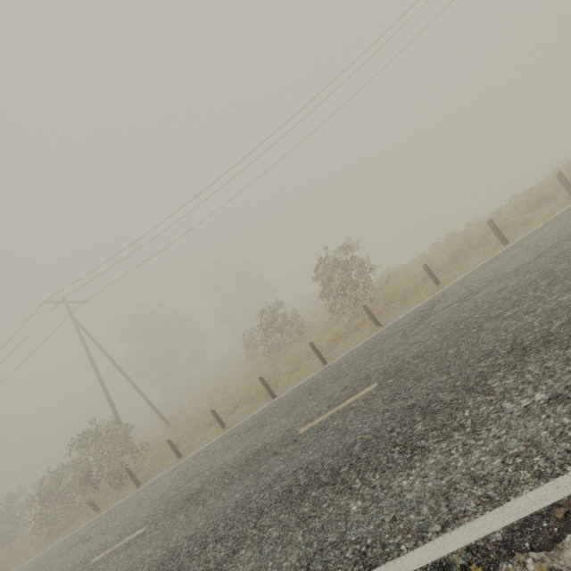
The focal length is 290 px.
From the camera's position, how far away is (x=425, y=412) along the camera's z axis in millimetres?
4727

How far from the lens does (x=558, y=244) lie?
271 inches

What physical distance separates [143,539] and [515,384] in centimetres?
913

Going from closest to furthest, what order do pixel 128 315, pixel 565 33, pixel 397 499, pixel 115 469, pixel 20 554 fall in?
pixel 397 499, pixel 115 469, pixel 20 554, pixel 128 315, pixel 565 33

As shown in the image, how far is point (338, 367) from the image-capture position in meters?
9.28

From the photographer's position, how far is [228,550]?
4.88 meters

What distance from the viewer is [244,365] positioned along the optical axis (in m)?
24.2

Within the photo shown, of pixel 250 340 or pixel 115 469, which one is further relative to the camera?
pixel 250 340

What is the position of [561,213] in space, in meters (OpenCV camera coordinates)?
(8.39, -2.18, 8.67)

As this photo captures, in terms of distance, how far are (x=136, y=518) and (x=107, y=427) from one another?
878 cm

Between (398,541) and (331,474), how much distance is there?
1.72 meters

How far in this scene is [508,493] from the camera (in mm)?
2979

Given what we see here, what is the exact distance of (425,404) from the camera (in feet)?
16.0

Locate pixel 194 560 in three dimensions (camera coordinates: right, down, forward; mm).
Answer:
(-1658, 5039, 5227)

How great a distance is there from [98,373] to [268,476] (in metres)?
17.5

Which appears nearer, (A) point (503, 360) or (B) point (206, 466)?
(A) point (503, 360)

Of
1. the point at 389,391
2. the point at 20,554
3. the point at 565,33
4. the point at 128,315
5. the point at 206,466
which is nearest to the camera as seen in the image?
the point at 389,391

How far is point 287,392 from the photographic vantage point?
1059cm

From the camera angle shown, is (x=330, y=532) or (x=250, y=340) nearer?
(x=330, y=532)

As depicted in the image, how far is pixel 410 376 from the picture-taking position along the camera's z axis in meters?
5.89
